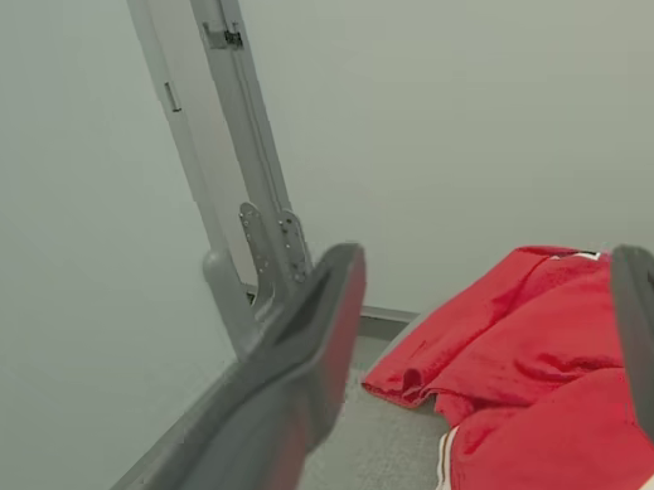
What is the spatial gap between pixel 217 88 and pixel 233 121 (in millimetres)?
48

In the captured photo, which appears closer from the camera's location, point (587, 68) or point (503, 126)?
point (587, 68)

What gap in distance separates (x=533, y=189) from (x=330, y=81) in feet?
0.952

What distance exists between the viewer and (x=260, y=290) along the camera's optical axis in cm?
98.2

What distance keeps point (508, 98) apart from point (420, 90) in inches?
4.35

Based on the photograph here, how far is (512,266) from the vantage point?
41.7 cm

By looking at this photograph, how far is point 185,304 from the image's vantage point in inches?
31.61

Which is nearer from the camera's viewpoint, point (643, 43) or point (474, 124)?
point (643, 43)

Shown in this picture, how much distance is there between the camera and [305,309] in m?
0.094

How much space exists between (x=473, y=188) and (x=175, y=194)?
0.357m

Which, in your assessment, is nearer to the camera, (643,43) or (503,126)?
(643,43)

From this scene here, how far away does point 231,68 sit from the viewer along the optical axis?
0.833 metres

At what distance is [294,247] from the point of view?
0.952m

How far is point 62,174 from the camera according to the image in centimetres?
65.5

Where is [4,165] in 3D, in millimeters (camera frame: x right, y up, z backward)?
(-278, 71, -608)

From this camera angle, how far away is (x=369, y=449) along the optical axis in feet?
1.186

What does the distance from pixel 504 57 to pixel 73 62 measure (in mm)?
437

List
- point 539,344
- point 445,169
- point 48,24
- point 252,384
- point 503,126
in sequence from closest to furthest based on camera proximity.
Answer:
point 252,384 → point 539,344 → point 48,24 → point 503,126 → point 445,169

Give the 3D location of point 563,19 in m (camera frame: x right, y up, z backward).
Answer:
(0.246, 0.239, -0.607)

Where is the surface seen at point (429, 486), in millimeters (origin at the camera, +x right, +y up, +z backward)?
(53, -126, -318)

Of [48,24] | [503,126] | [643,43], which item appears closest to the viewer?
[643,43]

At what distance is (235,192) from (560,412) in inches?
27.84

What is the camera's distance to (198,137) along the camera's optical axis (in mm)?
857
